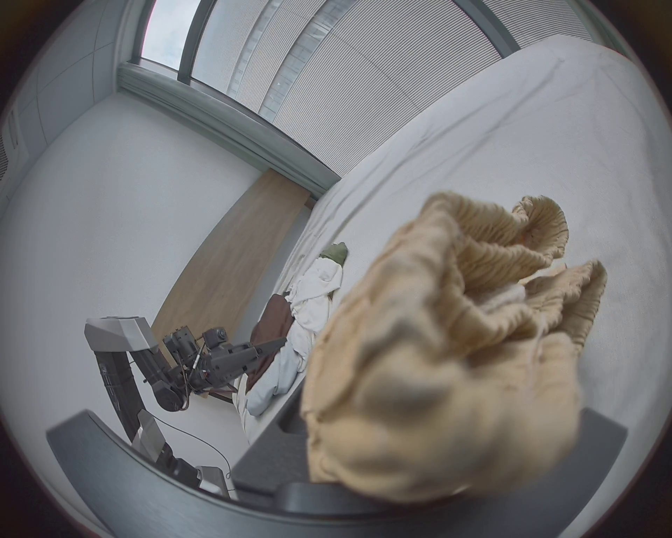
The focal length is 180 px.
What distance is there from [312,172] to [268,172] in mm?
342

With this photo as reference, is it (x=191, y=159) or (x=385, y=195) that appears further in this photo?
(x=191, y=159)

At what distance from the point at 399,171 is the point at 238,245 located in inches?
35.98

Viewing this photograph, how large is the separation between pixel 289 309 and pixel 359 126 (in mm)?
1125

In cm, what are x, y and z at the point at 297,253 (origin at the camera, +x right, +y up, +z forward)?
(-20.4, 8.6, 96.4)

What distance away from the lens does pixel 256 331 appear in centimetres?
59.9

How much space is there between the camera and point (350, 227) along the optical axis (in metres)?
0.58

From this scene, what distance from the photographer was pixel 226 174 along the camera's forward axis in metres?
1.10

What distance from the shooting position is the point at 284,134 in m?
1.10

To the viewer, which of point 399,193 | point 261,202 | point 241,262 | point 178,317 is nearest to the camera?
point 399,193

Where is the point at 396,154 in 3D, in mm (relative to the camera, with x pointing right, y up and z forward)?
(237, 447, 614)

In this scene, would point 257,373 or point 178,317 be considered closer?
point 257,373

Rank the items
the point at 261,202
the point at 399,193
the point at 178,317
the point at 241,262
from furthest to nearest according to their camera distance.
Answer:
the point at 261,202 > the point at 241,262 > the point at 178,317 > the point at 399,193

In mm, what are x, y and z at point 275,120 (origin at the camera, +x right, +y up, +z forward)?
(-428, 1062, 1037)

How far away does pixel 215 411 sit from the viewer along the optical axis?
648mm

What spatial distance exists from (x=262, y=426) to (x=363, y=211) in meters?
0.70

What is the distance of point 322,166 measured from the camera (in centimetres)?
117.9

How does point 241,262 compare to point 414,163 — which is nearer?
point 414,163

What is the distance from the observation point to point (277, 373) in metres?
0.40

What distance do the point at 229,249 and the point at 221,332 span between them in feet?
2.68

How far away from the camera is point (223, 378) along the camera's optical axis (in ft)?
0.76

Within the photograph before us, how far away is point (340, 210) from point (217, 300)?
0.76 meters

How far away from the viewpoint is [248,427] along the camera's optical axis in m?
0.42
